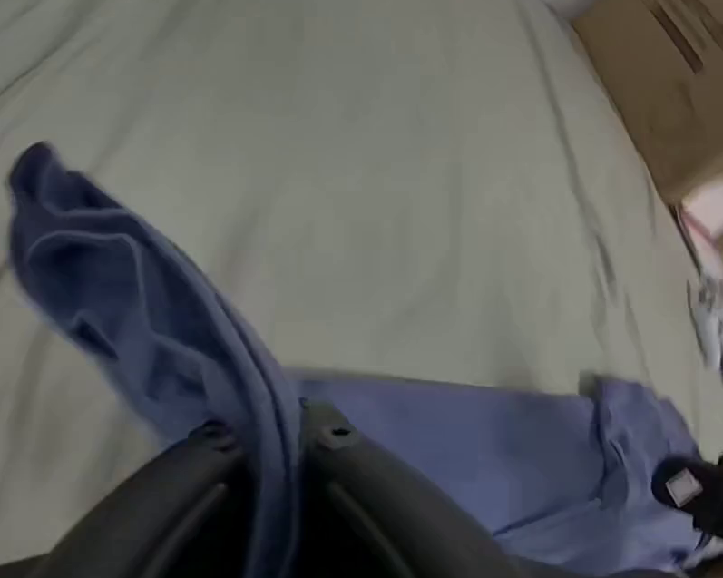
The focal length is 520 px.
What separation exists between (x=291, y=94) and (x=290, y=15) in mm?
109

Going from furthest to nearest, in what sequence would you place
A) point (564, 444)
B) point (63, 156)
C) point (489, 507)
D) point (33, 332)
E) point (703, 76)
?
point (703, 76) → point (564, 444) → point (489, 507) → point (63, 156) → point (33, 332)

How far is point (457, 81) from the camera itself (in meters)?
0.557

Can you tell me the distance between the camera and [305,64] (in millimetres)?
401

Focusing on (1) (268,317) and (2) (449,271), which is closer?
(1) (268,317)

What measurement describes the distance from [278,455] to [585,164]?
28.16 inches

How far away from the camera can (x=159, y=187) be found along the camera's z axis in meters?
0.274

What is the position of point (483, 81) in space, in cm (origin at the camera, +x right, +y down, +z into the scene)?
(15.9, -25.3, 60.4)

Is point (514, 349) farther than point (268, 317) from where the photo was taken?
Yes

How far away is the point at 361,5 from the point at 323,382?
42.4cm

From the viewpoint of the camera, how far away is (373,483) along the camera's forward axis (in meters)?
0.083

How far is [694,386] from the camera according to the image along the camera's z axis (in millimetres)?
633

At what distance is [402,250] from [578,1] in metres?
1.181

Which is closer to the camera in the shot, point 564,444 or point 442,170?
point 564,444

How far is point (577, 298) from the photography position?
1.658 feet

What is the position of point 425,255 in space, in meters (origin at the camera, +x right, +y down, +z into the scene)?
(0.048, -0.024, 0.389)

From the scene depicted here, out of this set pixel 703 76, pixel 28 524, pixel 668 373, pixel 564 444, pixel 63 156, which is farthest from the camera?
pixel 703 76

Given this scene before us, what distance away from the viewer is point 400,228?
1.264ft

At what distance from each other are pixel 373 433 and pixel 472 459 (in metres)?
0.080

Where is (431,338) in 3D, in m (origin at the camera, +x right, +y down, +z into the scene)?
(0.048, 0.035, 0.357)

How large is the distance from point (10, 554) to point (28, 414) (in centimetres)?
6.3

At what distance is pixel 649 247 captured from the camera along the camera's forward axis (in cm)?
71.9

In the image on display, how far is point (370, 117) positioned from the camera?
424mm
